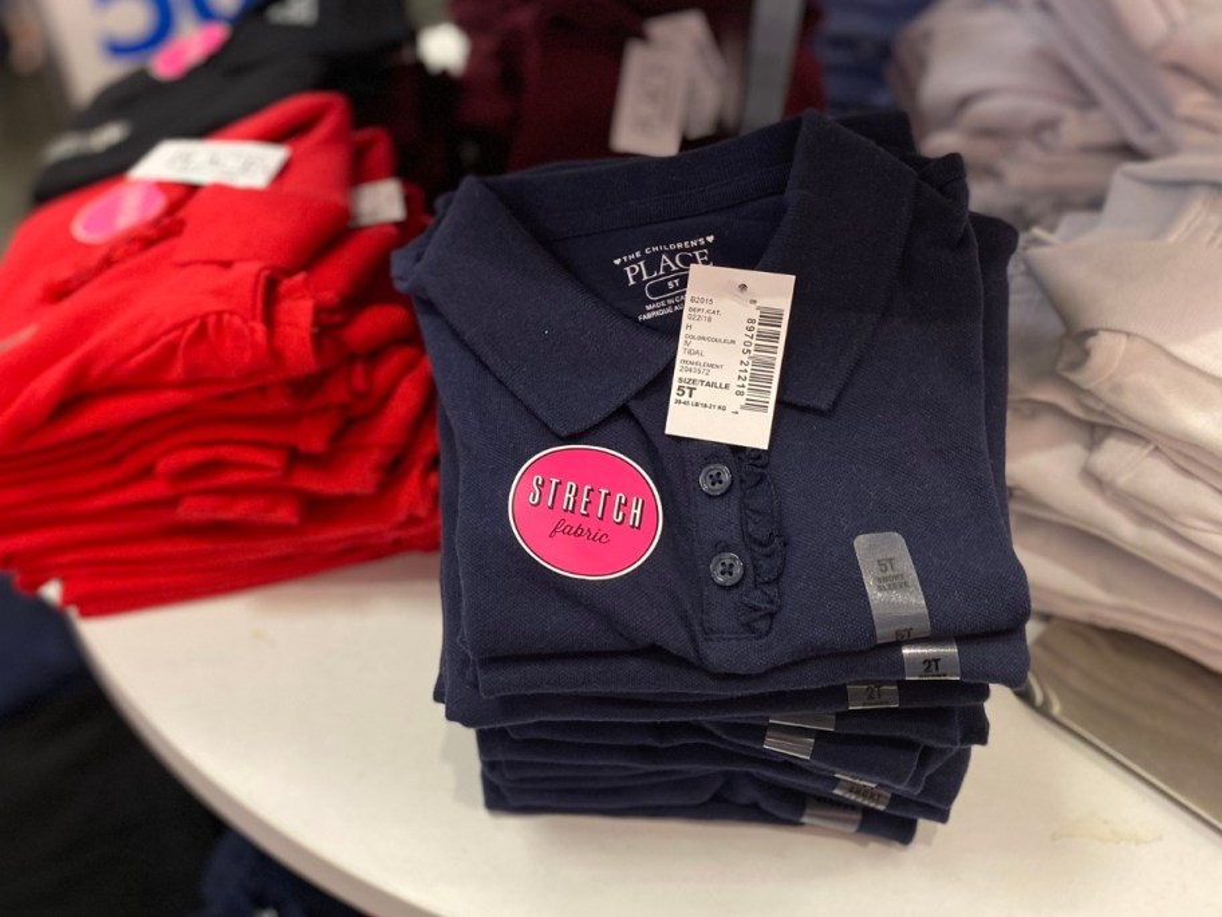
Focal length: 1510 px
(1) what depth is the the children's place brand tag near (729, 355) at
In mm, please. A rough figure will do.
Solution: 478 millimeters
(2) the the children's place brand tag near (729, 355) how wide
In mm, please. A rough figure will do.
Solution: 32 millimeters
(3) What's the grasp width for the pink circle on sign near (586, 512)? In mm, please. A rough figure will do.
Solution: 48 millimeters
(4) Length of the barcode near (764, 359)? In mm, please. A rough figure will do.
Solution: 32 millimeters
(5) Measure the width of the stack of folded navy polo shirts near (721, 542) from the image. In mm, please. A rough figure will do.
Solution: 206 millimeters
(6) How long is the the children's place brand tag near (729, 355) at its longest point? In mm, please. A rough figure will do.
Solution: 55 millimeters
